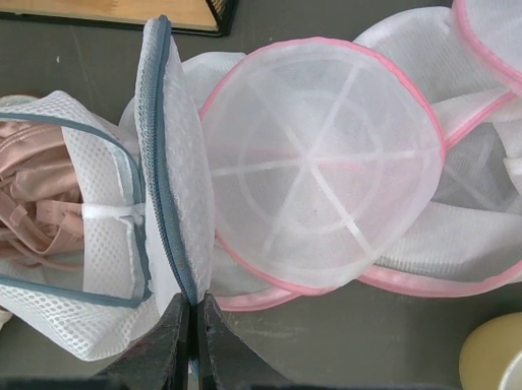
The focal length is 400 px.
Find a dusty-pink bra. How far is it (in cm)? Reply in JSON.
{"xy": [7, 203], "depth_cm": 26.9}
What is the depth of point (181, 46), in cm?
34.3
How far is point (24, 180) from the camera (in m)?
0.262
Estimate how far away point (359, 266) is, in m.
0.248
